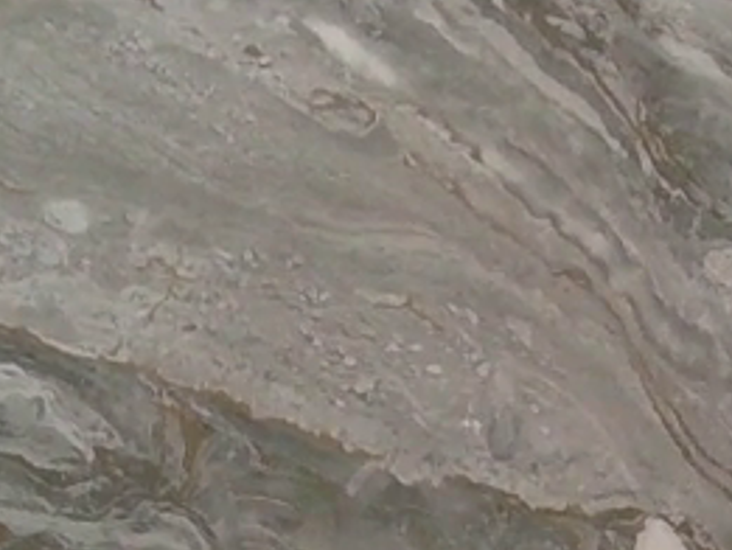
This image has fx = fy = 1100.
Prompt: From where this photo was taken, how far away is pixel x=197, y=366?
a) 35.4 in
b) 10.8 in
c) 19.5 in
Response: b)

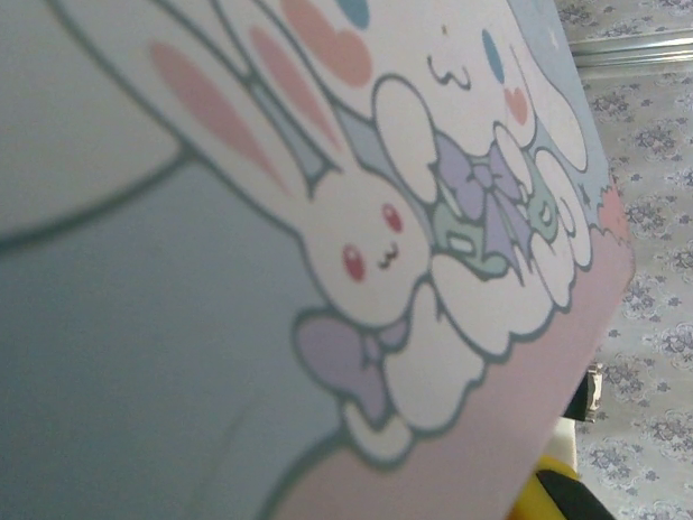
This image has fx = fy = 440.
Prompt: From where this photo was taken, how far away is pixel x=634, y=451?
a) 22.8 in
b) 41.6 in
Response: a)

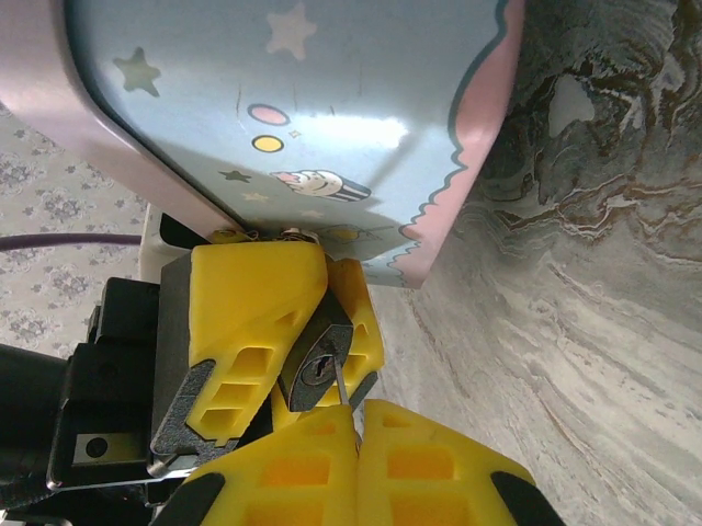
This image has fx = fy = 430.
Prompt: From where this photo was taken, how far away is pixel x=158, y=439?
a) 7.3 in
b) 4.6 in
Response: b)

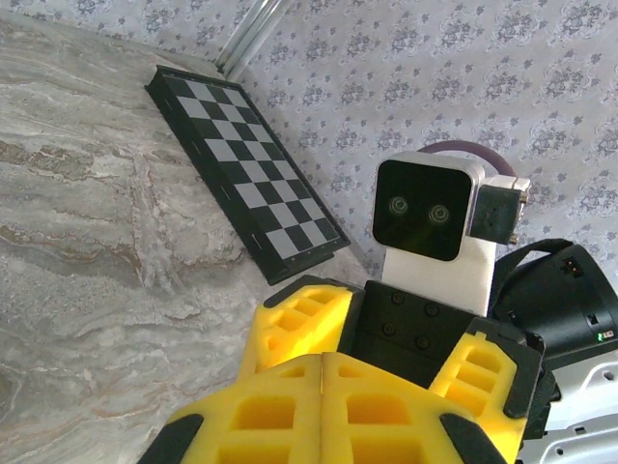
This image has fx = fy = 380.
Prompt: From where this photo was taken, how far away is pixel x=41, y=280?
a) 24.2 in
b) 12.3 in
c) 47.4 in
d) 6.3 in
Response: b)

